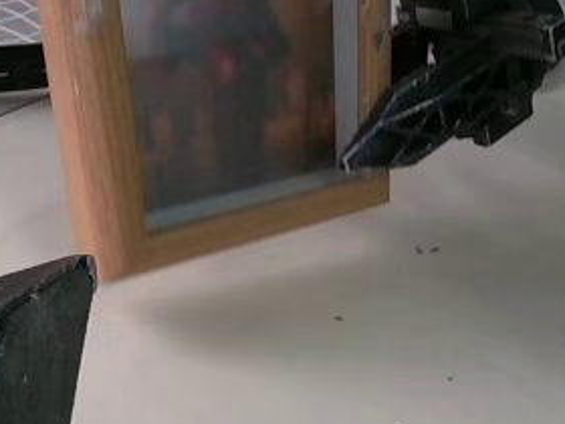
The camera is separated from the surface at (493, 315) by 28.8 cm.
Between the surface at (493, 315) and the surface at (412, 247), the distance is 4.2 cm.
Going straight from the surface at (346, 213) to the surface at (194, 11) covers 9.1 cm.
